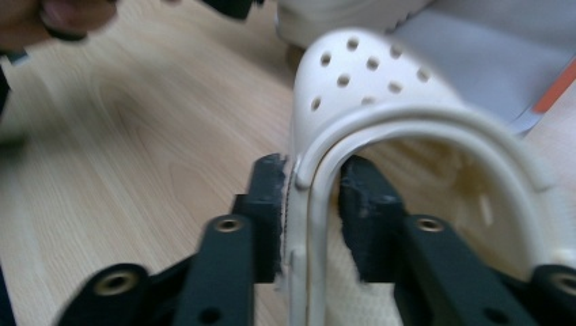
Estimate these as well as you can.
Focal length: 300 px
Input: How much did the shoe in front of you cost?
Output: Can't tell from the photo.
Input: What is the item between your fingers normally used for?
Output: It is worn on the foot as casual footwear.
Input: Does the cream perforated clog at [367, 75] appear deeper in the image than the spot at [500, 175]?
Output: yes
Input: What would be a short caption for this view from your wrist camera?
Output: Gripper grasping a white clog's edge
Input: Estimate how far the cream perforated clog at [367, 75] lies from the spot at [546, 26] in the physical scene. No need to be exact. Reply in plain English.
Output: My estimate is 21 cm.
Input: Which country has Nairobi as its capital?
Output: Kenya
